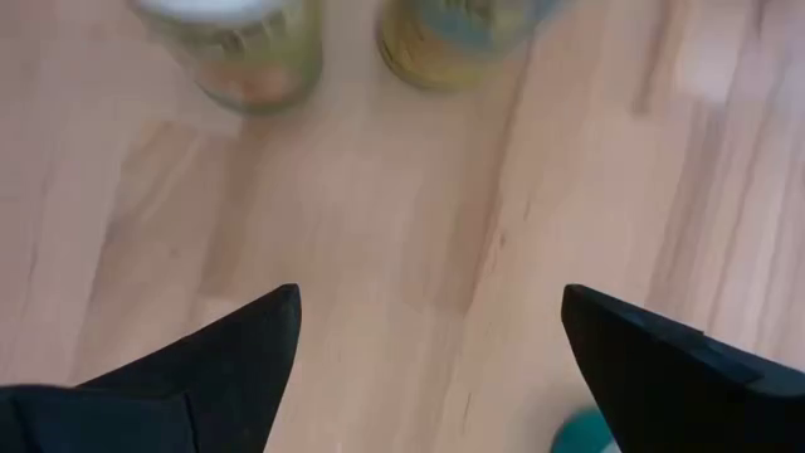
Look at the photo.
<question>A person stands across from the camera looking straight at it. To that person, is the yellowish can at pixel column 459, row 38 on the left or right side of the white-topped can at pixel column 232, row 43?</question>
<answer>left</answer>
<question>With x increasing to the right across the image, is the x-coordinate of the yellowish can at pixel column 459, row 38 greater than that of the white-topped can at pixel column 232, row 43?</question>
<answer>yes</answer>
